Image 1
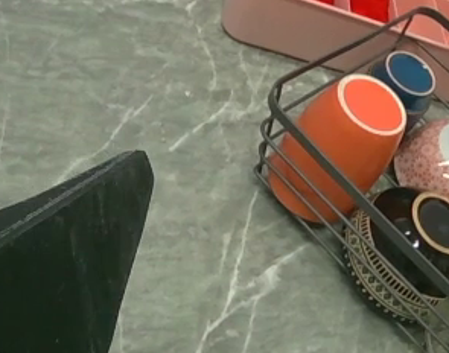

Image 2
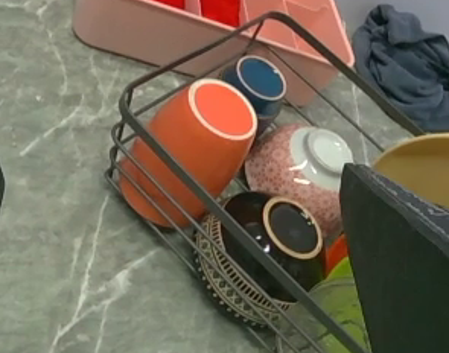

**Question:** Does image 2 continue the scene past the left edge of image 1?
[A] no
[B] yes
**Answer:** A

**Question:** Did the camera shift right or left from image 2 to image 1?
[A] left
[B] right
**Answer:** A

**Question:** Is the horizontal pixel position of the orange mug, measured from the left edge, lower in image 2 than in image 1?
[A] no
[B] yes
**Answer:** B

